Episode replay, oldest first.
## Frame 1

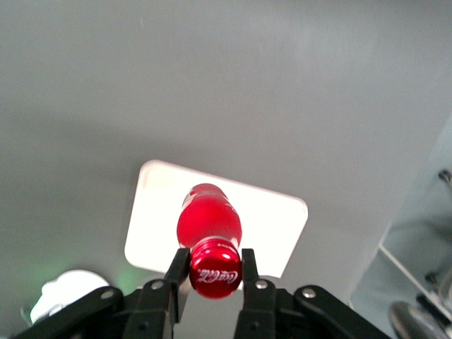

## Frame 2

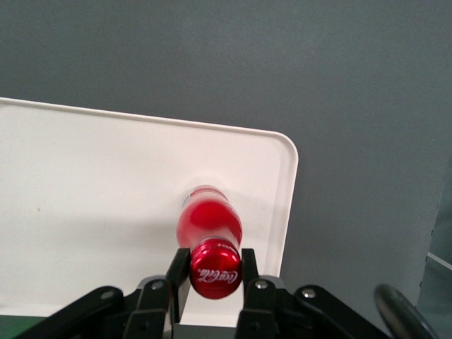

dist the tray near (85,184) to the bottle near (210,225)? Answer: 0.211m
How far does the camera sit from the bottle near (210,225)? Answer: 0.193m
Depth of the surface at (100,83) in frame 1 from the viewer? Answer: 0.506m
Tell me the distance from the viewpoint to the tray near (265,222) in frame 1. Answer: 0.625m
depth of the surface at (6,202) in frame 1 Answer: 0.576m
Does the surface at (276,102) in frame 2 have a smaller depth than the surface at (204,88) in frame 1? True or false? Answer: True
